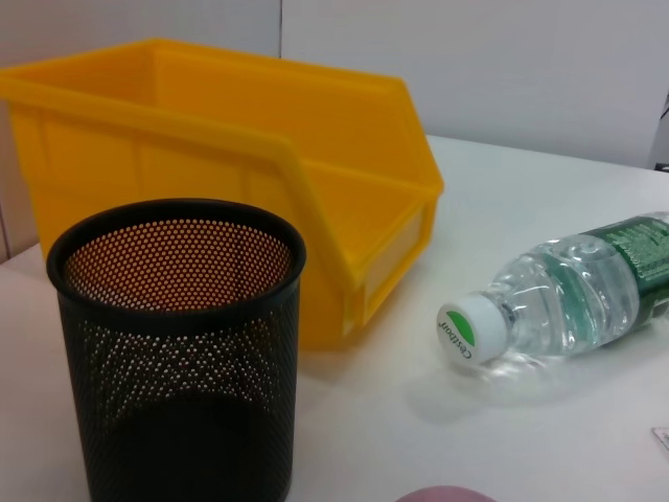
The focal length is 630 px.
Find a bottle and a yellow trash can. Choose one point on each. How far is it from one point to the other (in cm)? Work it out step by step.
Bottle: at (581, 290), depth ≈ 32.1 cm
Yellow trash can: at (154, 119), depth ≈ 29.5 cm
Offset in the image plane ≈ 22.2 cm
Depth offset = 32.1 − 29.5 = 2.6 cm
Straight-line distance = √(offset in the image plane² + depth offset²) = √(22.2² + 2.6²) = 22.4 cm
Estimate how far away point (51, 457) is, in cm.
26.6
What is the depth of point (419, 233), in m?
0.382
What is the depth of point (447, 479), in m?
0.268
